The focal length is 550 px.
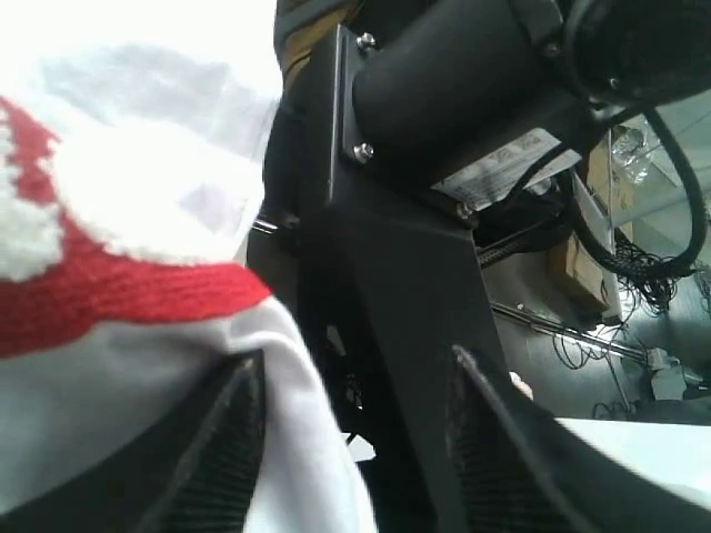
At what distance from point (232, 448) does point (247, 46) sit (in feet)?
0.63

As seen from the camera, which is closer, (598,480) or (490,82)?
(598,480)

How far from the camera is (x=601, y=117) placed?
0.23 metres

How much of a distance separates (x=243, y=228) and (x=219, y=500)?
0.12 m

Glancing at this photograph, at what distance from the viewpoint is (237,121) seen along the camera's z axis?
8.77 inches

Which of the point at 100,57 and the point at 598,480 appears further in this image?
the point at 100,57

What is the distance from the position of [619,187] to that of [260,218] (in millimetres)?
2738

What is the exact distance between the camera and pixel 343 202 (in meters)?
0.23

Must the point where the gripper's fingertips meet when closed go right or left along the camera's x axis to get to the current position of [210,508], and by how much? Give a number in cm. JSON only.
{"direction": "left", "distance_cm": 2.3}

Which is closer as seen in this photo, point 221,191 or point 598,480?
point 598,480

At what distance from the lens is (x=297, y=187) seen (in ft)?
0.80

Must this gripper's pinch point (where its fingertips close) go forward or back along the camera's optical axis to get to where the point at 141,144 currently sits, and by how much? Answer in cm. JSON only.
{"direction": "forward", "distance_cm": 7.5}

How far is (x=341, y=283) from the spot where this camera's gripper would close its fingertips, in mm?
121

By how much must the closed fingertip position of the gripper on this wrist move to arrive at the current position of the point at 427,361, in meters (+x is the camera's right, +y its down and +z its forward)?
(0.035, 0.027, 0.151)

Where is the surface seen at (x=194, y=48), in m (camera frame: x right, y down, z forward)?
(-0.063, -0.077, 0.220)

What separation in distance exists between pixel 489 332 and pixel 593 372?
2.09 metres

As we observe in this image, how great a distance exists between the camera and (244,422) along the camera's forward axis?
10.3cm

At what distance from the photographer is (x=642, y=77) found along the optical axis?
0.19 metres

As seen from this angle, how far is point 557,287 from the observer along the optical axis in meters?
2.18

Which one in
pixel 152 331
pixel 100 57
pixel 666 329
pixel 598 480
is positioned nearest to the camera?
pixel 598 480

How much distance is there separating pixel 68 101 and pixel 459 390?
0.520ft

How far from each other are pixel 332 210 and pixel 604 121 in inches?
4.71

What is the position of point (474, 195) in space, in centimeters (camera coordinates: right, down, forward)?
(6.1, -2.3, 27.4)

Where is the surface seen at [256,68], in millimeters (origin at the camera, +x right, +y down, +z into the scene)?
(-42, -75, 236)

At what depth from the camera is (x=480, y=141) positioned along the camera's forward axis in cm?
23.5

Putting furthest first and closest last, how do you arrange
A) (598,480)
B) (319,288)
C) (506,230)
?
(506,230), (319,288), (598,480)

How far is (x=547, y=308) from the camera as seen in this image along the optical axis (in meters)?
2.07
